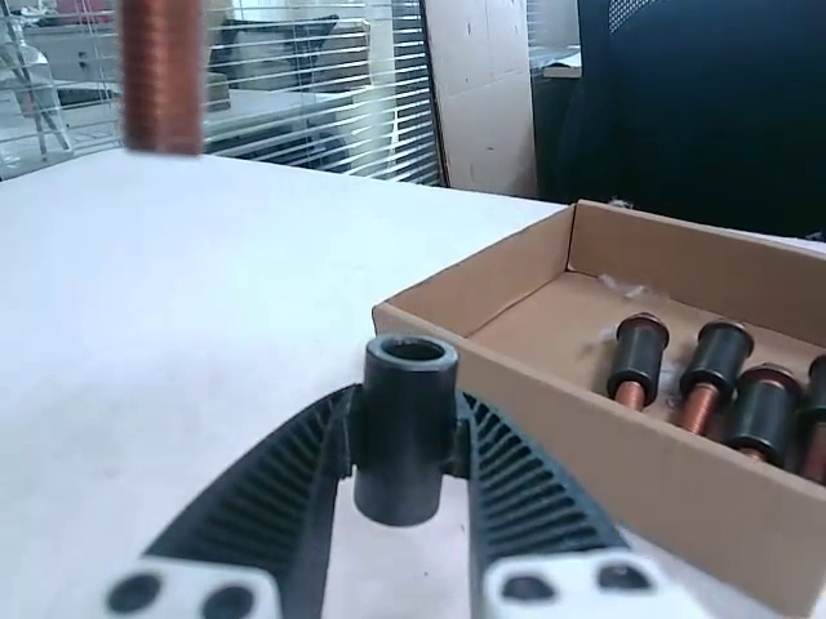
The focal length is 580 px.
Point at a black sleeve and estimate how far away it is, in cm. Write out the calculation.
Pixel: (404, 439)
Edge pixels: (409, 335), (409, 526)
Apparent size = 526 − 335 = 191 px
True size ≈ 4.2 cm
Depth = focal length × true size ÷ apparent size = 580 × 4.2 ÷ 191 = 12.8 cm
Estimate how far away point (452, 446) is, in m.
0.125
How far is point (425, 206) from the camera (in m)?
0.425
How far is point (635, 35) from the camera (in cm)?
55.2
